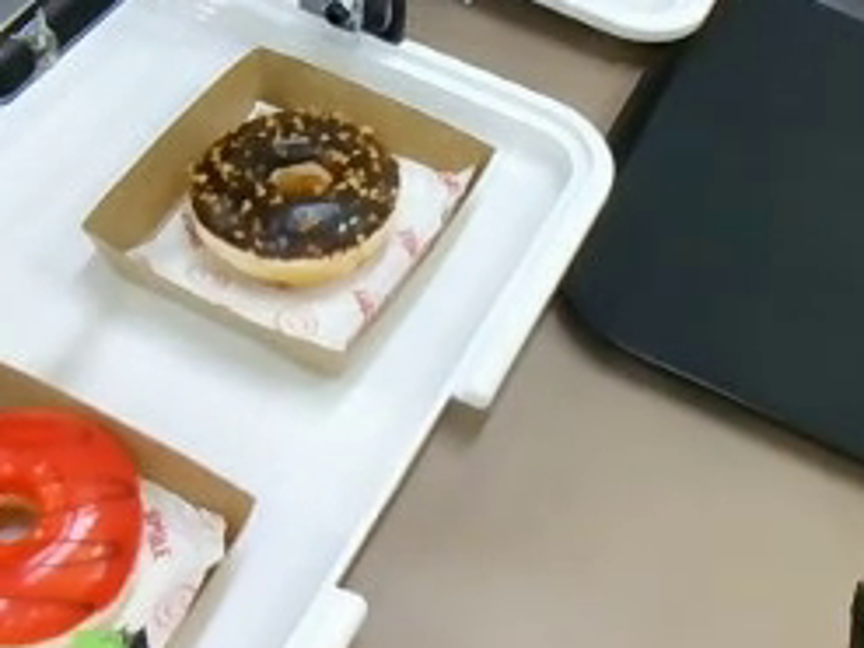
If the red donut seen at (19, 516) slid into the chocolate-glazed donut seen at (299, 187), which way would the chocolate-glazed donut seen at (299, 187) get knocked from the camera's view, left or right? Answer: right
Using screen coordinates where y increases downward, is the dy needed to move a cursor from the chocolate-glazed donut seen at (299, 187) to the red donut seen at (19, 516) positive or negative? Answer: positive
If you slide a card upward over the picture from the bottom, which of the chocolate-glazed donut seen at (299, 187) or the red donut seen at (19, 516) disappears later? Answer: the chocolate-glazed donut
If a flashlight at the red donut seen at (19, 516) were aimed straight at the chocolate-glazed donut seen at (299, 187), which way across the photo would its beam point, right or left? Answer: right
